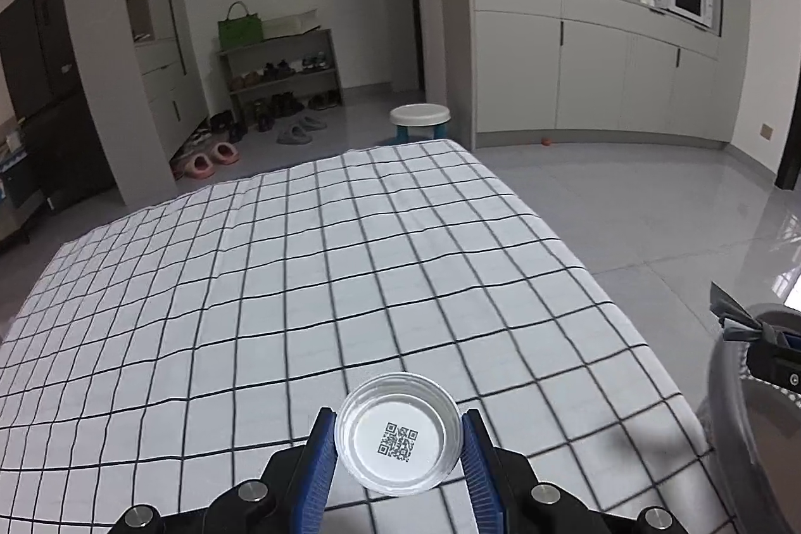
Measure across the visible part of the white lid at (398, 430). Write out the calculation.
True span ≈ 4.1 cm
Edge pixels: (398, 372), (398, 495)
Apparent span = 495 - 372 = 123 px
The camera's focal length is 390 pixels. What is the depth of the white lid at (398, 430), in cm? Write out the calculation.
Distance from the camera = focal length · true span / apparent span = 390 · 4.1 / 123 = 13.0 cm
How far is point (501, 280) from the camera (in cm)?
30.4
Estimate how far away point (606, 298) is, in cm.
27.9
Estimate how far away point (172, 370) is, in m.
0.26
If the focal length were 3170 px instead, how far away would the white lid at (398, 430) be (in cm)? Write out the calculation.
Distance from the camera = focal length · true span / apparent span = 3170 · 4.1 / 123 = 105.7 cm
